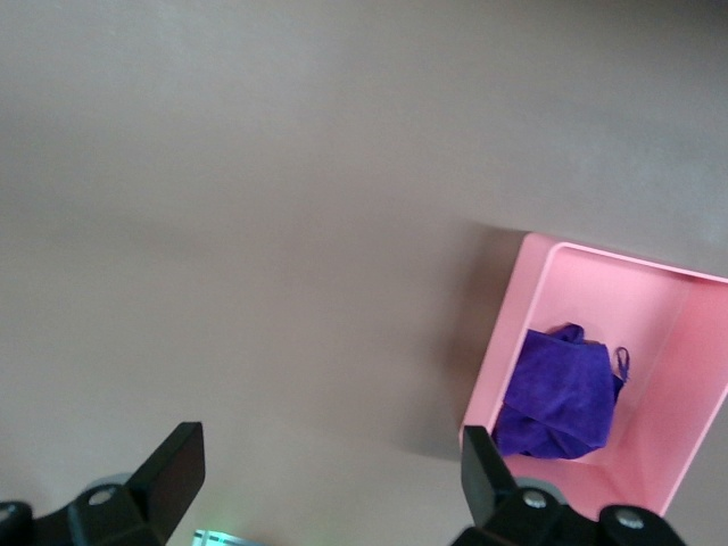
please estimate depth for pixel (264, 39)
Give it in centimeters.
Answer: Pixel (264, 39) sits about 46.6 cm away.
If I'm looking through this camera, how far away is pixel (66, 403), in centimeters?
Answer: It's roughly 60.5 cm from the lens.
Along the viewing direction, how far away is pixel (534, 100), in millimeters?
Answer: That's 483 mm.
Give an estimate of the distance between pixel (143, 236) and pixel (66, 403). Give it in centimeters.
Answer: 27.9 cm
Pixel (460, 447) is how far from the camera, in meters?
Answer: 0.621 m from the camera.
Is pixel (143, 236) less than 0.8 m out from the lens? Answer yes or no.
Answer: Yes.
